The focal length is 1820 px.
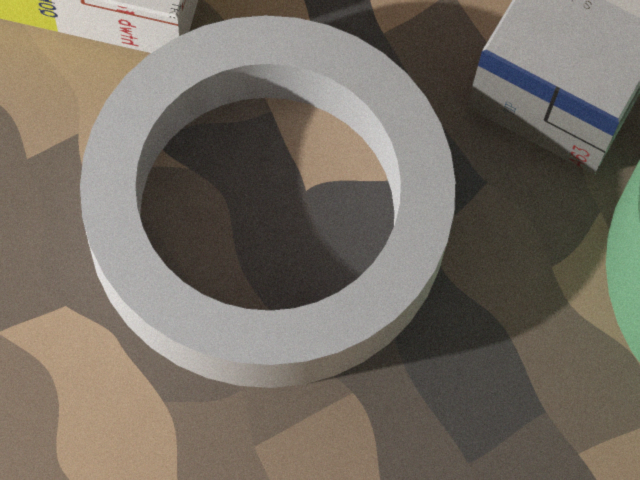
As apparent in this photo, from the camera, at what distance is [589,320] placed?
0.535 meters

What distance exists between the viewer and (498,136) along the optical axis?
1.819ft

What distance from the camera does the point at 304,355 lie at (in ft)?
1.652

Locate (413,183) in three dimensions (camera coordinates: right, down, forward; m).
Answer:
(0.027, -0.016, 0.522)

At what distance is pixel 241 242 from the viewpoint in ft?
1.771

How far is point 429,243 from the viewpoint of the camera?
516 millimetres

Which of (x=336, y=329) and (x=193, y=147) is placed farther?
(x=193, y=147)

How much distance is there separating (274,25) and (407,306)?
0.095 meters

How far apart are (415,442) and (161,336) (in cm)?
7.9

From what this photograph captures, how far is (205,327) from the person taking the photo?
0.505 m

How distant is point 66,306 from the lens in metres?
0.531

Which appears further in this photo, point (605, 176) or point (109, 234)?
point (605, 176)

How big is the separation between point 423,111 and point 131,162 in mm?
86

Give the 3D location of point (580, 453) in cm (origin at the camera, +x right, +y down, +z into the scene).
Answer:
(7.5, 6.1, 52.2)

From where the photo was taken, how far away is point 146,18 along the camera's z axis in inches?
21.15

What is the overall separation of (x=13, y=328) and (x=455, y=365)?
0.423 feet

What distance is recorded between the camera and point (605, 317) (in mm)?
536

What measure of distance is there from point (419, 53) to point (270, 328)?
0.360ft

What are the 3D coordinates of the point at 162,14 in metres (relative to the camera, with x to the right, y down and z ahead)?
(-0.046, -0.066, 0.533)

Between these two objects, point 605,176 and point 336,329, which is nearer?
point 336,329

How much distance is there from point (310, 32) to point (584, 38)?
0.080 metres
